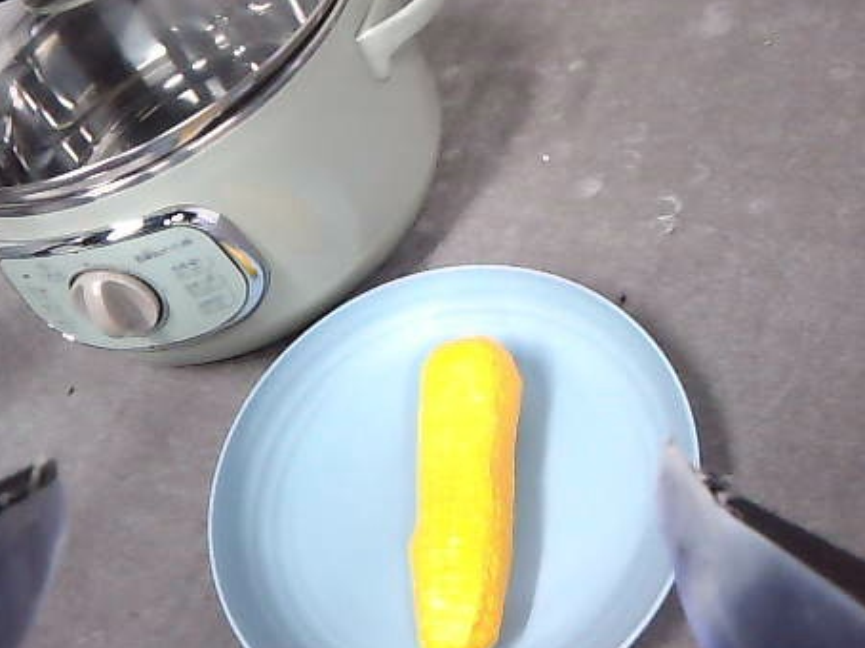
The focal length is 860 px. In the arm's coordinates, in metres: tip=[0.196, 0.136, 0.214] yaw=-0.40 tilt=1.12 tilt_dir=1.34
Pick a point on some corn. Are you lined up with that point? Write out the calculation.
Corn: pixel (465, 502)
Where the gripper would land if it went straight down: below the image
Error right in the image ≈ -0.018 m
Error up in the image ≈ 0.089 m
Image right, in the arm's axes = (cos(yaw), sin(yaw)) = (cos(-0.40), sin(-0.40)) = (0.921, -0.389)
Image up, in the arm's axes = (-sin(yaw), cos(yaw)) = (0.389, 0.921)
Move = error right · image right + error up · image up = -0.018 · (0.921, -0.389) + 0.089 · (0.389, 0.921) = (0.018, 0.089) m
Goal = tip + move = (0.196, 0.136) + (0.018, 0.089) = (0.214, 0.225) m
Length of the move = √(0.018² + 0.089²) = 0.091 m
Lined up (within 0.02 m)? 0.091 ≥ 0.02, so no
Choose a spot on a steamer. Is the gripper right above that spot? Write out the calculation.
Steamer: pixel (260, 187)
Where the gripper would land if it went straight down: below the image
Error right in the image ≈ -0.080 m
Error up in the image ≈ 0.206 m
Image right, in the arm's axes = (cos(yaw), sin(yaw)) = (cos(-0.40), sin(-0.40)) = (0.921, -0.389)
Image up, in the arm's axes = (-sin(yaw), cos(yaw)) = (0.389, 0.921)
Move = error right · image right + error up · image up = -0.080 · (0.921, -0.389) + 0.206 · (0.389, 0.921) = (0.006, 0.221) m
Goal = tip + move = (0.196, 0.136) + (0.006, 0.221) = (0.202, 0.357) m
Length of the move = √(0.006² + 0.221²) = 0.221 m
Lined up (within 0.02 m)? 0.221 ≥ 0.02, so no
